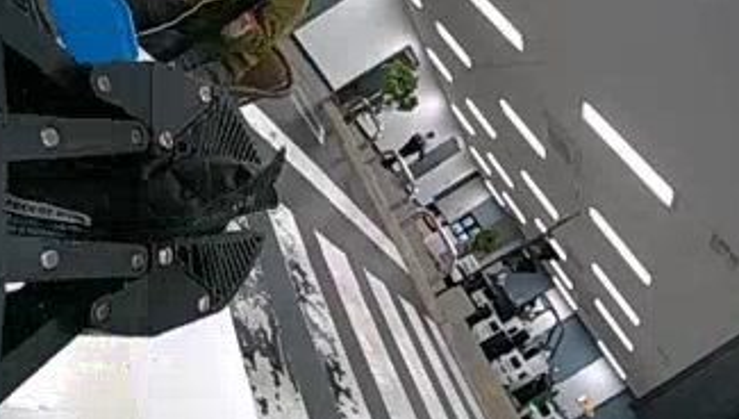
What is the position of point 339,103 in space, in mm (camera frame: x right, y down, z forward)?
(-475, -1772, 8306)

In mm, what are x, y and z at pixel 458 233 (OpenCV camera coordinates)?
(1617, 430, 8849)

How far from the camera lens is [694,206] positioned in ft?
12.50

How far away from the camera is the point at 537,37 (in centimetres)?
488.1

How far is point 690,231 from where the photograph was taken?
412.1 centimetres

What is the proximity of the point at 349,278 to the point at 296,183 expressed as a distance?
1.00 m

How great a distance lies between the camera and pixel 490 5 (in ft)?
17.99

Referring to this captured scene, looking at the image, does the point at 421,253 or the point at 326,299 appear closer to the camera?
the point at 326,299

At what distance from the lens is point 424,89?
8282 millimetres

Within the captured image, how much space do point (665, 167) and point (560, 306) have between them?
6.57 m

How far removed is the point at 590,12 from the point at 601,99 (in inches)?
37.00

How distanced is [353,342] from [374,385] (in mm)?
311

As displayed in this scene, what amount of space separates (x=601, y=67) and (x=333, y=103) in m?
5.00

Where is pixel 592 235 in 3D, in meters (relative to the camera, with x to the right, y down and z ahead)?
(3.268, 0.386, 6.955)

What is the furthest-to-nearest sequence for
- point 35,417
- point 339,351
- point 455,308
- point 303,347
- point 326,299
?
point 455,308, point 326,299, point 339,351, point 303,347, point 35,417

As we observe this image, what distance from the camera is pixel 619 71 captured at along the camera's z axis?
3.76 metres

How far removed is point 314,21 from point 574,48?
179.79 inches

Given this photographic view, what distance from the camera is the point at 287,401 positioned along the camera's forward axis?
2.19 meters

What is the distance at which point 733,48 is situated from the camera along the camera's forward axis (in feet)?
8.11

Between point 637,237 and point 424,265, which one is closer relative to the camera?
point 637,237

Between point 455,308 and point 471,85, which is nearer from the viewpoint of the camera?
point 455,308

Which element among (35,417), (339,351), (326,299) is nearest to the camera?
(35,417)

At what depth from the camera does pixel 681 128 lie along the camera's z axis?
338.8 centimetres
